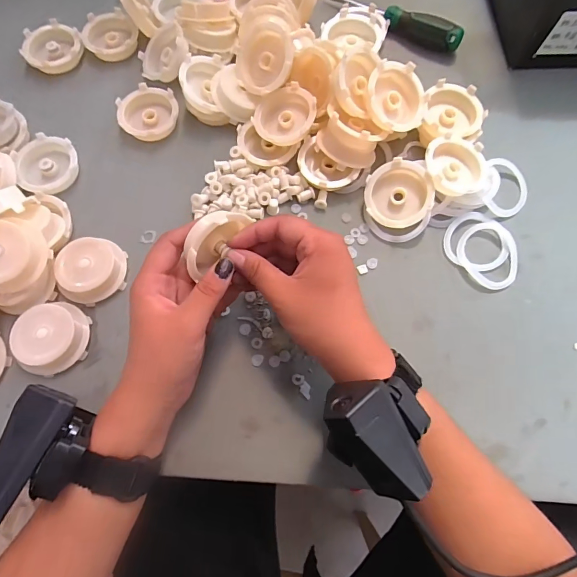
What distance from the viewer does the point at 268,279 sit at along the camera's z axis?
0.256 m

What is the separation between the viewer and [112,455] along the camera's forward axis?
240 millimetres

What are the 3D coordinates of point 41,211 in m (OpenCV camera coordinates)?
(-0.207, -0.064, 0.323)

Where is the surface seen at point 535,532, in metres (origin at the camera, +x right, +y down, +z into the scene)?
(0.146, 0.145, 0.229)

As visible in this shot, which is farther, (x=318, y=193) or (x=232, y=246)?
(x=318, y=193)

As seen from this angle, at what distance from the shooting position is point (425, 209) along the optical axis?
0.333m

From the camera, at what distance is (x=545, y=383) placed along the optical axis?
0.307 m

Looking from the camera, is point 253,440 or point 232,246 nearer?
point 232,246

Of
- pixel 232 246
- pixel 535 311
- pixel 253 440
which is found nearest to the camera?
pixel 232 246

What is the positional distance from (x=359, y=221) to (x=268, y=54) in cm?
17.4

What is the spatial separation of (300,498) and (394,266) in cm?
70.5

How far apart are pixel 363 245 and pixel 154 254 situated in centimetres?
18.1

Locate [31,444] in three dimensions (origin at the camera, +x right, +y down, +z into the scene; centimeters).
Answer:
(-14.7, 8.9, 22.1)

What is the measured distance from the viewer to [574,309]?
1.082 feet

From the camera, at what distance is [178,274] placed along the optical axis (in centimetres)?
27.9

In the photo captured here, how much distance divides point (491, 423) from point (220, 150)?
0.346 metres

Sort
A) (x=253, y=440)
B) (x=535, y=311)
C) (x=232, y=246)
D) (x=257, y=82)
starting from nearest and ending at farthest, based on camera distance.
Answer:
(x=232, y=246) → (x=253, y=440) → (x=535, y=311) → (x=257, y=82)

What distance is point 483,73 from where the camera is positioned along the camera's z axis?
0.406 m

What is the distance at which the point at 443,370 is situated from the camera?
0.313 meters

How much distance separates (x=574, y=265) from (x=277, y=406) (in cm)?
29.0

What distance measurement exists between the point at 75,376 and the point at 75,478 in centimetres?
9.7

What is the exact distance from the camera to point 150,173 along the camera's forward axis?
37.9 cm

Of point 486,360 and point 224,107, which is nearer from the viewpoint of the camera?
point 486,360
